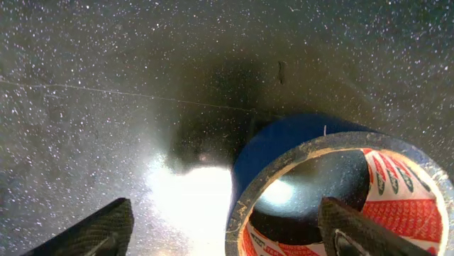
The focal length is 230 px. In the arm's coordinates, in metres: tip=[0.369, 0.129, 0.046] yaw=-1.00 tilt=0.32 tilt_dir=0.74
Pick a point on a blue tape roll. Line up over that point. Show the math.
Blue tape roll: pixel (283, 146)
Going straight down, the gripper lands at: (226, 201)
Error right in the picture ≈ 0.022 m
Error up in the picture ≈ 0.026 m
Picture right, in the arm's axes = (cos(yaw), sin(yaw)) = (cos(-1.00), sin(-1.00)) = (0.540, -0.841)
Picture up, in the arm's axes = (-sin(yaw), cos(yaw)) = (0.841, 0.540)
Move = error right * picture right + error up * picture up = 0.022 * (0.540, -0.841) + 0.026 * (0.841, 0.540) = (0.034, -0.004) m
New position = tip + move = (0.369, 0.129) + (0.034, -0.004) = (0.403, 0.125) m
Length of the move = sqrt(0.034^2 + (-0.004)^2) = 0.034 m
Lined up already (within 0.02 m)? 0.034 >= 0.02, so no
